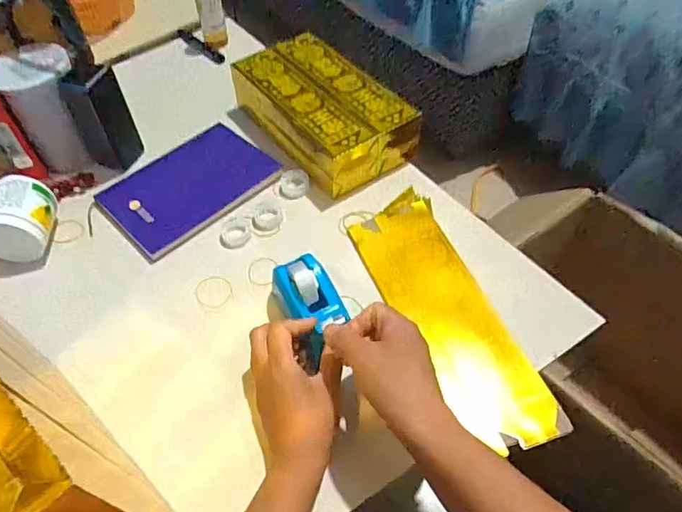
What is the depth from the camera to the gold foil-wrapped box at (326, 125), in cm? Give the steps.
Edge pixels: (265, 48), (392, 171)
Actual size parallel to the image plane ≈ 24.0 cm
Size in the image = sqrt((392 - 265)^2 + (171 - 48)^2) = 177 px
Focal length ≈ 510 px
Distance = focal length * actual size / size in the image = 510 * 24.0 / 177 = 69.2 cm
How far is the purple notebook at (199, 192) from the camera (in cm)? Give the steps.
Edge pixels: (121, 231), (251, 144)
Actual size parallel to the image plane ≈ 21.0 cm
Size in the image = sqrt((251 - 121)^2 + (231 - 144)^2) = 156 px
Distance = focal length * actual size / size in the image = 510 * 21.0 / 156 = 68.7 cm
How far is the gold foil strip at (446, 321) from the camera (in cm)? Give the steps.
Edge pixels: (383, 208), (534, 447)
Actual size parallel to the image plane ≈ 30.4 cm
Size in the image = sqrt((534 - 383)^2 + (447 - 208)^2) = 283 px
Distance = focal length * actual size / size in the image = 510 * 30.4 / 283 = 54.8 cm
